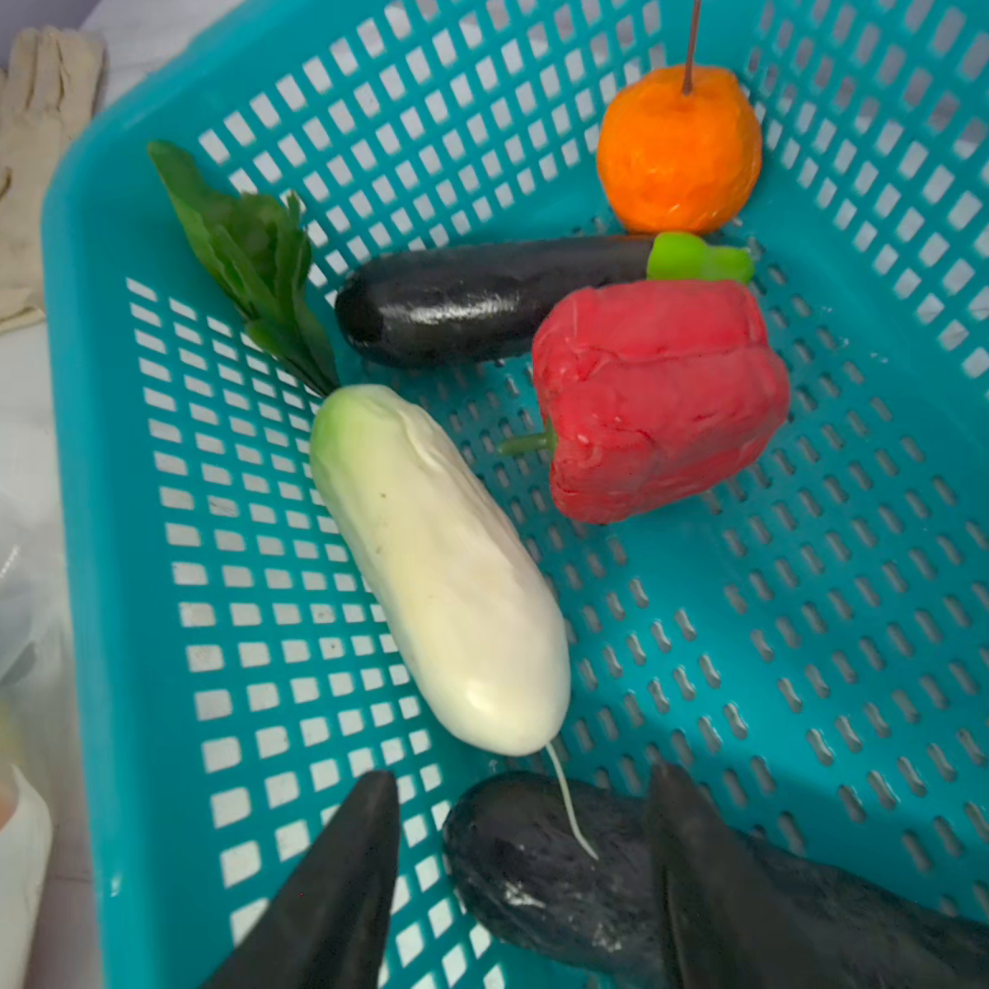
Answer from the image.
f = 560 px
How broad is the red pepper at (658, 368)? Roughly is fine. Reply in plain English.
Around 7 cm, I'd say.

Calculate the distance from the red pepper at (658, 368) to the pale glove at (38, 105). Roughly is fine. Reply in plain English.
Approximately 49 cm.

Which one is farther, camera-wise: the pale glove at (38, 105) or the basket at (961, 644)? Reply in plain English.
I'd go with the pale glove.

